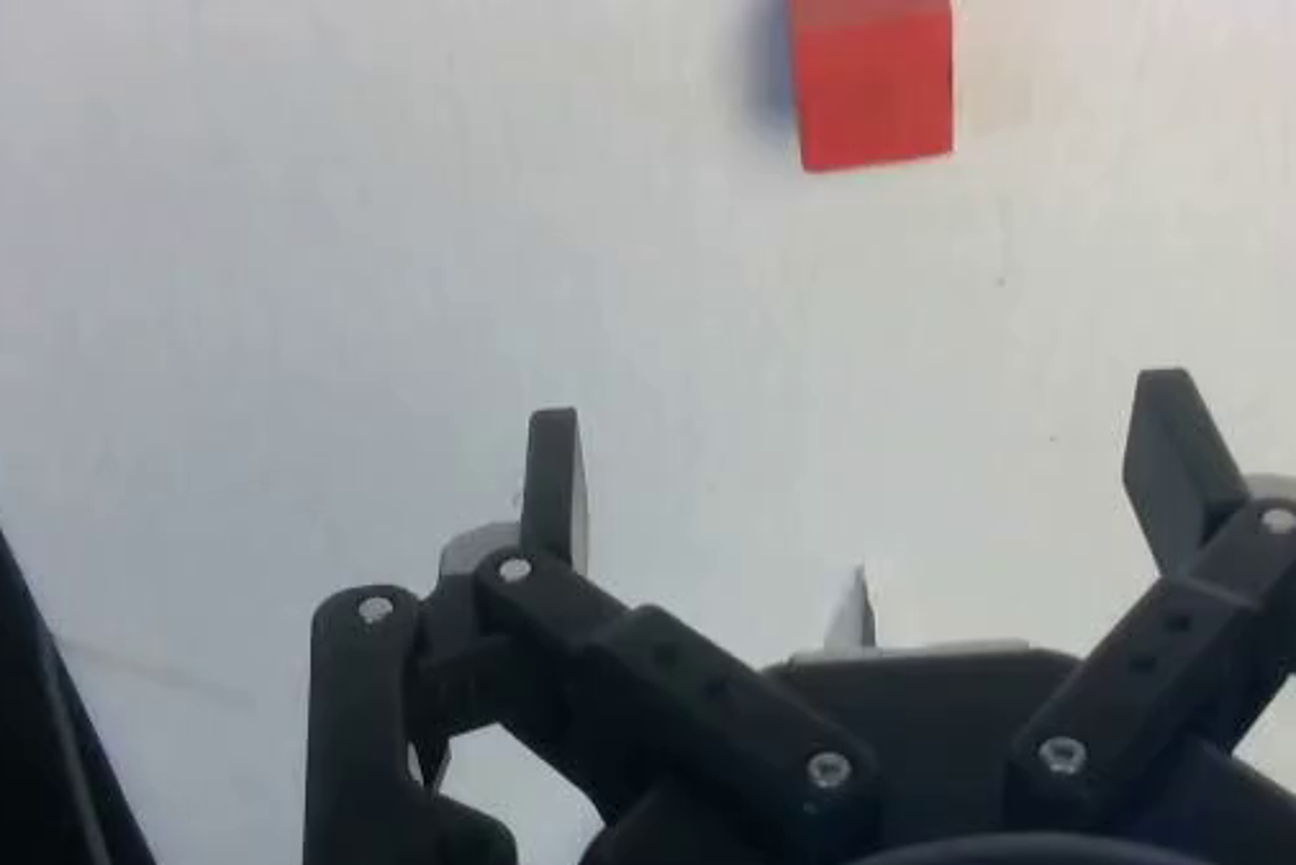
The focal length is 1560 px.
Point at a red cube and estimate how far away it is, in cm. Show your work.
Pixel: (873, 83)
Opposite edges: (794, 85), (953, 85)
Apparent size = 953 - 794 = 159 px
Physical size ≈ 4.9 cm
Distance from the camera = focal length · physical size / apparent size = 1560 · 4.9 / 159 = 48.1 cm
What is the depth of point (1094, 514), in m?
0.68
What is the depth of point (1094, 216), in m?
0.58
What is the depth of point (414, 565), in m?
0.69
